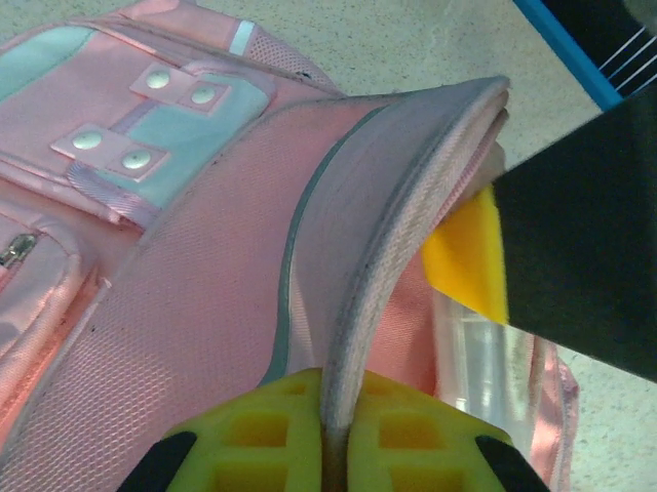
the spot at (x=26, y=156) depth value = 198 mm
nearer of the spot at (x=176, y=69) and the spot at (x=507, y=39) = The spot at (x=176, y=69)
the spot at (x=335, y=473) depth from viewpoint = 65 mm
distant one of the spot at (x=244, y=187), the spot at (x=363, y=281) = The spot at (x=244, y=187)
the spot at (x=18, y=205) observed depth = 187 mm
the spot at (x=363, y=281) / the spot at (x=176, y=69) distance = 224 mm
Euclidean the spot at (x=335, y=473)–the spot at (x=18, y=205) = 199 mm
